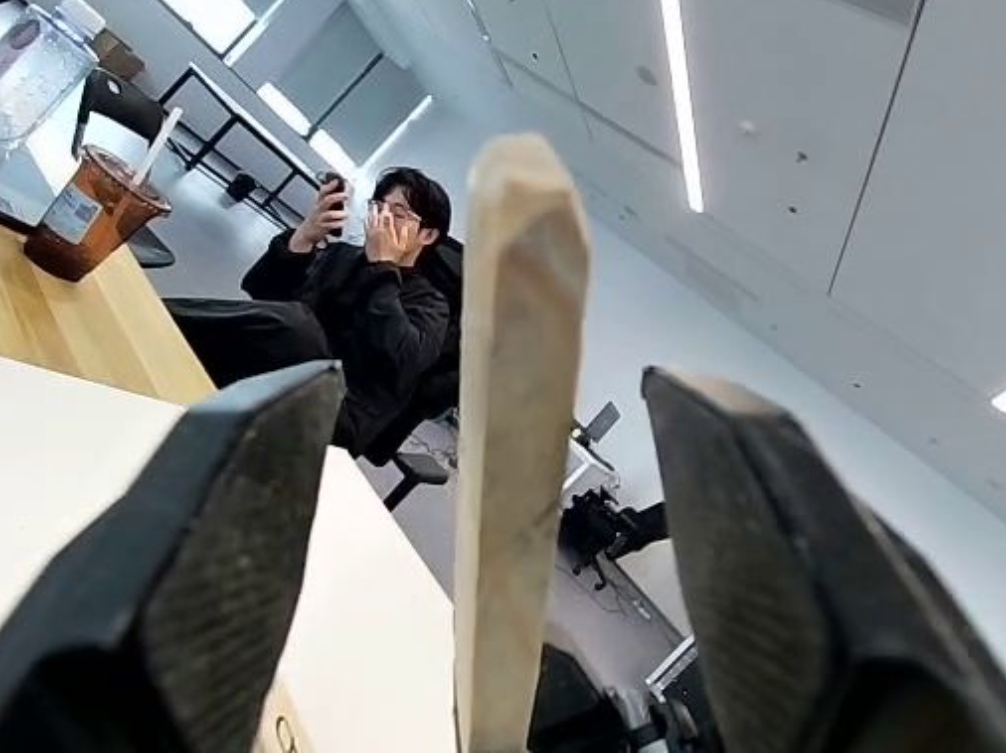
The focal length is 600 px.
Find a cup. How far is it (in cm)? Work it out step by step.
Pixel: (104, 207)
Endpoints: (65, 278), (132, 170)
Apparent span = √((132 - 65)² + (278 - 170)²) = 127 px
Actual span ≈ 12.9 cm
Distance = focal length · actual span / apparent span = 600 · 12.9 / 127 = 60.9 cm
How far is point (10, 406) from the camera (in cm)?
40.1
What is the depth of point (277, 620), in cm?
7.6
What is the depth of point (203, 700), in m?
0.060
